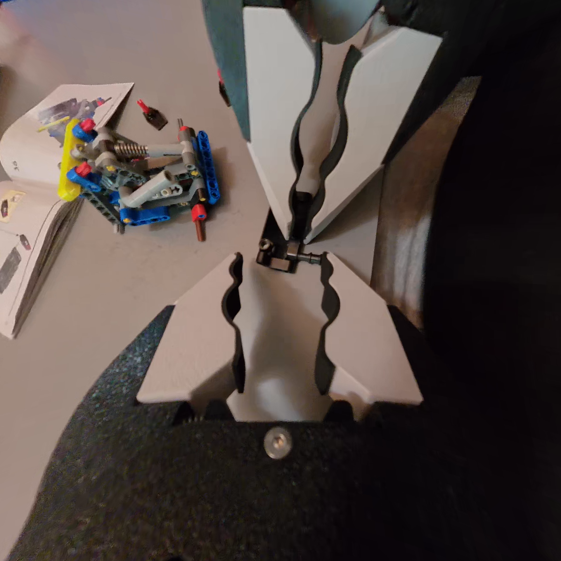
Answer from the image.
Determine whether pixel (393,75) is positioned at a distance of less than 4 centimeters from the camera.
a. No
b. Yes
a
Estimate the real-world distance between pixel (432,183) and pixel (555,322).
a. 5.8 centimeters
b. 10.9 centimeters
b
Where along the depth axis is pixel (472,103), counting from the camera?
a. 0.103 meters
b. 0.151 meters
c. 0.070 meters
b
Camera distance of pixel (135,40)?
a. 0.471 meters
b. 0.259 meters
b
